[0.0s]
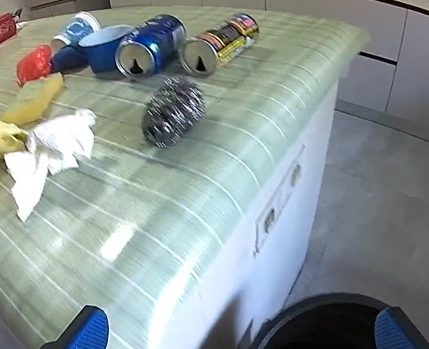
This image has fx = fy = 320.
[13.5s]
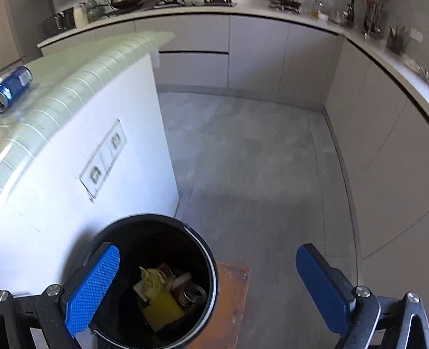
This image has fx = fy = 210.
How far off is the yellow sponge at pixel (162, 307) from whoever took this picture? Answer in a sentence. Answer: Measured from the camera, the yellow sponge at pixel (162, 307) is 38.1 centimeters away.
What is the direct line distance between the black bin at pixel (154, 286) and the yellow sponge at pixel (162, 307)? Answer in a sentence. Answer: The black bin at pixel (154, 286) and the yellow sponge at pixel (162, 307) sit about 5.0 centimeters from each other.
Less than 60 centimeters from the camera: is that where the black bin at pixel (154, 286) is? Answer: Yes
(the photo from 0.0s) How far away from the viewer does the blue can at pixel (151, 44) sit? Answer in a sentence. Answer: The depth of the blue can at pixel (151, 44) is 36.0 centimeters.
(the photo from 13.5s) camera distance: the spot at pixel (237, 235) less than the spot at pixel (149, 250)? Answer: No
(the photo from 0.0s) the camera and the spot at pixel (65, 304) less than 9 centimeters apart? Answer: No
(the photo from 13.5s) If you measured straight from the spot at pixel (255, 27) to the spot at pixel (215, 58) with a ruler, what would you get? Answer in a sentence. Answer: The distance separating the spot at pixel (255, 27) and the spot at pixel (215, 58) is roughly 40.7 centimeters.
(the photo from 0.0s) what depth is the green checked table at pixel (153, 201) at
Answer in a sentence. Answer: Relative to the camera, the green checked table at pixel (153, 201) sits at a depth of 23.1 centimeters.
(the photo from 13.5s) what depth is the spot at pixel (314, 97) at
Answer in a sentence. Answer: The estimated depth of the spot at pixel (314, 97) from the camera is 155.2 centimeters.
